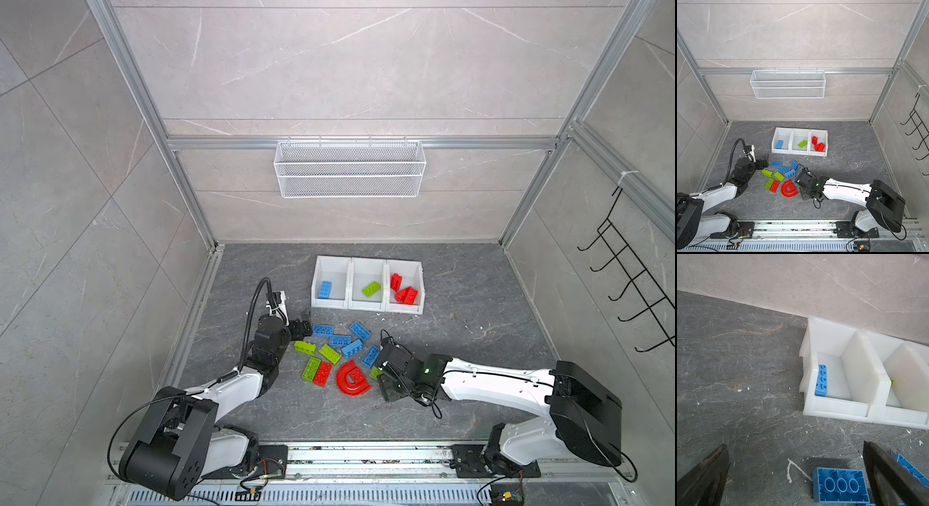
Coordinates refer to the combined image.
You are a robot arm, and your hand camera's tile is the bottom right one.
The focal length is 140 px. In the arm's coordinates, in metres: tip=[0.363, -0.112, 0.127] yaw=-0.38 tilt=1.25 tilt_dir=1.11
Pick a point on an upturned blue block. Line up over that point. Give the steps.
Upturned blue block: at (840, 486)
Where the gripper would land: (775, 486)
Offset right in the picture ≈ 0.079 m
Offset up in the picture ≈ -0.001 m
Picture right, in the arm's axes = (cos(yaw), sin(yaw)) = (cos(-0.38), sin(-0.38)) = (0.929, -0.371)
Picture up, in the arm's axes = (-sin(yaw), cos(yaw)) = (0.371, 0.929)
Move = offset right * picture right + offset up * picture up = 0.079 * (0.929, -0.371) + (-0.001) * (0.371, 0.929) = (0.073, -0.030) m
New position = tip + move = (0.363, -0.112) + (0.073, -0.030) = (0.436, -0.142) m
Distance to move = sqrt(0.073^2 + (-0.030)^2) = 0.079 m
Already lined up (within 0.02 m)? 0.079 >= 0.02, so no
